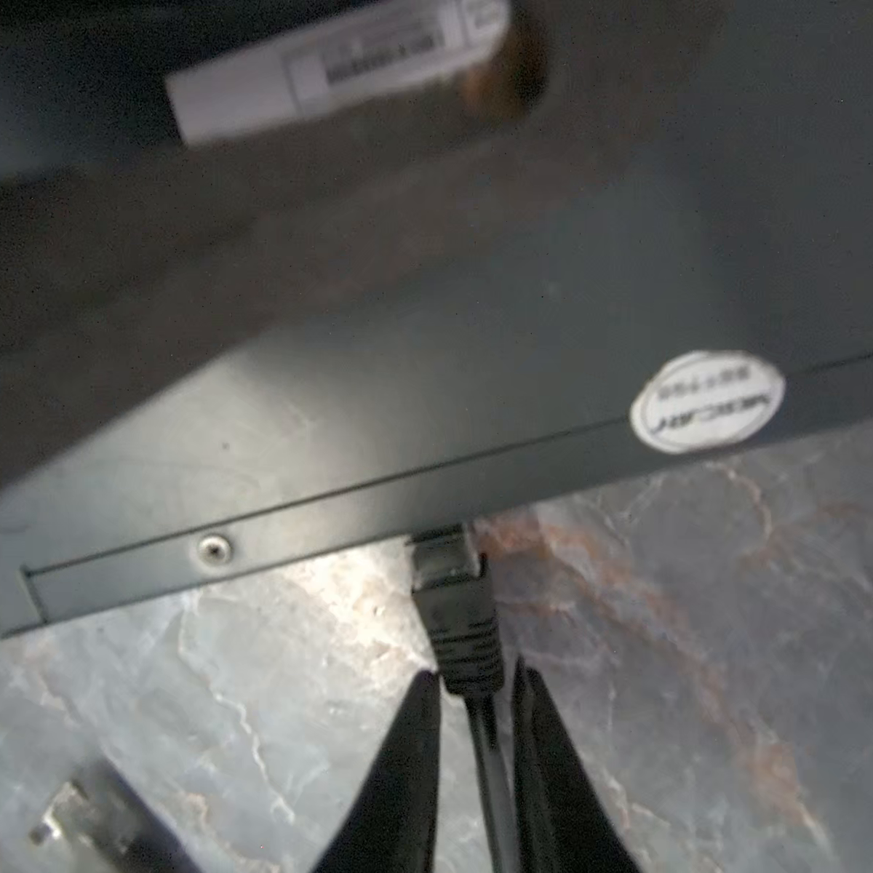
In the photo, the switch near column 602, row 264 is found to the right of the gripper.
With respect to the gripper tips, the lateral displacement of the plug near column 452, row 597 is 3mm to the left.
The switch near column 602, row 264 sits 64mm from the camera.
